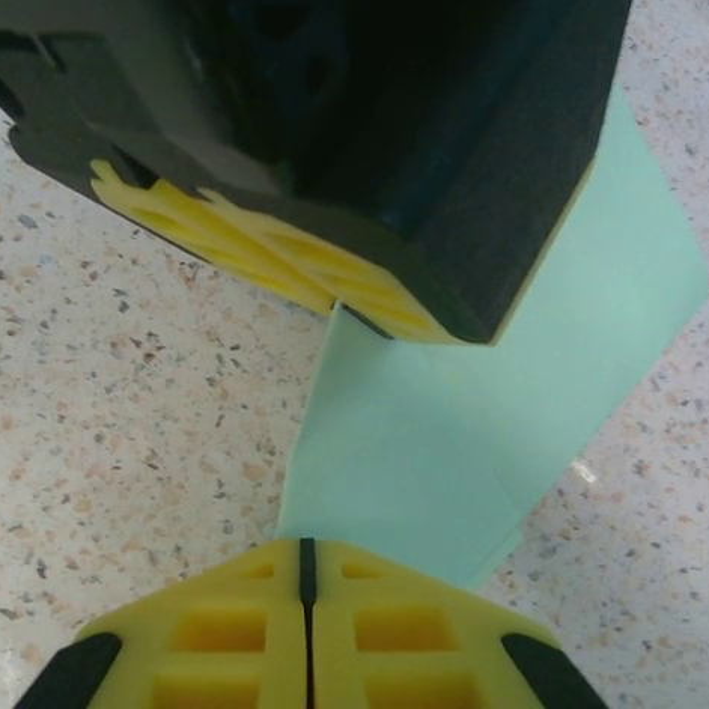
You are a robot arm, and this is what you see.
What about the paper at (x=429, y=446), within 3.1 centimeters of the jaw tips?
no
